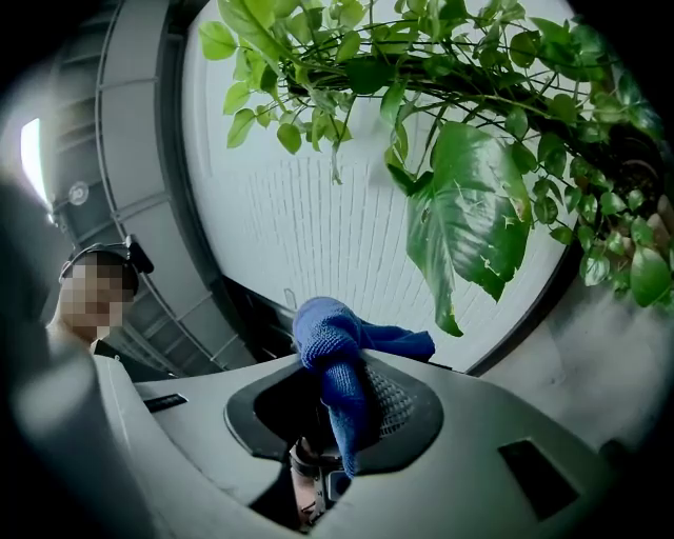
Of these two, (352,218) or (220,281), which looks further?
(220,281)

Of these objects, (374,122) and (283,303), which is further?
(283,303)

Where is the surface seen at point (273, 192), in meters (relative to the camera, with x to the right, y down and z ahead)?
(-0.452, -0.539, 1.001)

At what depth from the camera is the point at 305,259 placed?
1205mm

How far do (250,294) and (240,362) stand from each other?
5.425 ft

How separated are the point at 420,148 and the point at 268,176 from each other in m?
0.934

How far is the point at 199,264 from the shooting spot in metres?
1.858

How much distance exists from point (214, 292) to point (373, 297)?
8.031 ft

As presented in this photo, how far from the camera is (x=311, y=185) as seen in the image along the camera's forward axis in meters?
0.869

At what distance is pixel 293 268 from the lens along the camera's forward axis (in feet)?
4.372

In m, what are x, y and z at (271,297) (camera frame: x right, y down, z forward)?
(-0.799, 0.331, 1.799)

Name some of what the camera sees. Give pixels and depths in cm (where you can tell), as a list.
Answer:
- cloth (342, 358): 8.6 cm
- large leaf (468, 210)

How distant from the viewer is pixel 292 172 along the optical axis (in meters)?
0.866

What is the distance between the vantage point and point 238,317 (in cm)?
268.1

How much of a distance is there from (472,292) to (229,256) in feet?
7.843

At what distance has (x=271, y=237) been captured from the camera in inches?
48.99

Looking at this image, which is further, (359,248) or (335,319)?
(359,248)

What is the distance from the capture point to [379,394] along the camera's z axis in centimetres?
7.4
